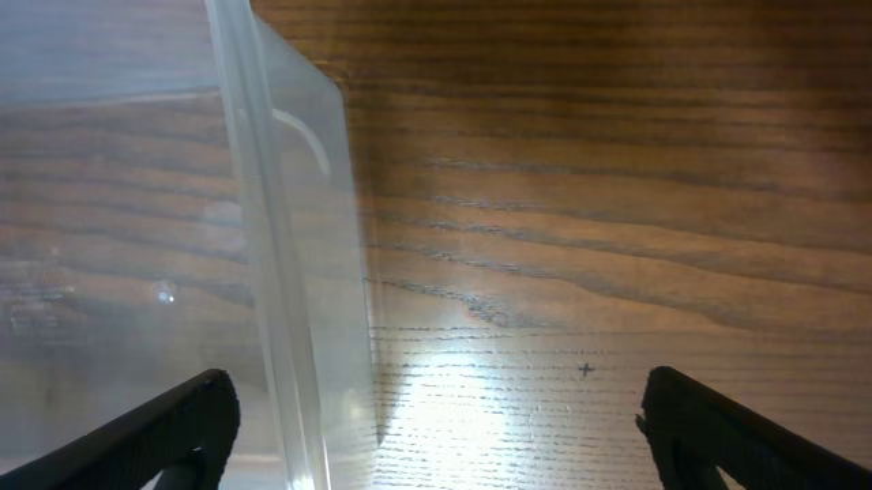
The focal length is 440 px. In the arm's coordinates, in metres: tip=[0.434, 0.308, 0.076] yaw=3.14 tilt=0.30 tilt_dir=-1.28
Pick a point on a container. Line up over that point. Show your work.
Container: pixel (180, 237)
Spot straight below the gripper: (451, 300)
Gap right in the image ≈ -0.114 m
Gap up in the image ≈ 0.024 m
Image right, in the arm's axes = (cos(yaw), sin(yaw)) = (cos(3.14), sin(3.14)) = (-1.000, 0.002)
Image up, in the arm's axes = (-sin(yaw), cos(yaw)) = (-0.002, -1.000)
Move = gap right × image right + gap up × image up = -0.114 × (-1.000, 0.002) + 0.024 × (-0.002, -1.000) = (0.114, -0.024) m
New position = tip + move = (0.434, 0.308) + (0.114, -0.024) = (0.548, 0.284) m
Length of the move = √(0.114² + (-0.024)²) = 0.116 m
Lined up before the move (within 0.02 m)? 0.116 ≥ 0.02, so no
